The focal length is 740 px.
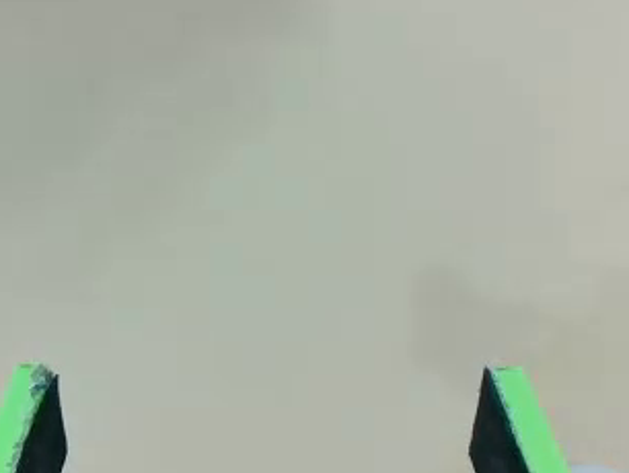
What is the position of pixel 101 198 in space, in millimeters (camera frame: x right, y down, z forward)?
(-111, -19, 374)

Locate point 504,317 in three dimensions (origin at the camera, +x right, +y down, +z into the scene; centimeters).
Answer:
(10.0, 4.3, 37.9)

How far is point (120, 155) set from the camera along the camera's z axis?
376 millimetres

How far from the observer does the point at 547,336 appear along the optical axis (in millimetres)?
379

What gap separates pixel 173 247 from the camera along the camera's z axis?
1.227 feet

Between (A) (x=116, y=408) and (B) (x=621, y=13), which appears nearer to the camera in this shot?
(A) (x=116, y=408)

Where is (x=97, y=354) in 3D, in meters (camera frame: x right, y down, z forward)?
(-0.111, 0.062, 0.369)

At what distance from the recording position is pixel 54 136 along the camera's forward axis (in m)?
0.375

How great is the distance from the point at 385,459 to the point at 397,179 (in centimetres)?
14.5

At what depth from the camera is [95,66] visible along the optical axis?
37.9 centimetres

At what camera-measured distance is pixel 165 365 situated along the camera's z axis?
0.370 m

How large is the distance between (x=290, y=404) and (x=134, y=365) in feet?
0.271

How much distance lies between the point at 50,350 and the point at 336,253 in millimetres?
158

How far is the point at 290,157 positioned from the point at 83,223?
11.4 centimetres

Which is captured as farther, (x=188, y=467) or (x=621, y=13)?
(x=621, y=13)

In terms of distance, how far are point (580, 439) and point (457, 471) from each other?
2.78 inches

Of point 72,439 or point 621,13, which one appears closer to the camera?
point 72,439

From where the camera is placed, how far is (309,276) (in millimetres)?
376

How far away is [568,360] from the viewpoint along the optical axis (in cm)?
37.9

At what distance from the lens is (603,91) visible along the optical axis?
1.279 ft

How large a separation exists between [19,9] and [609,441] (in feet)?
1.335
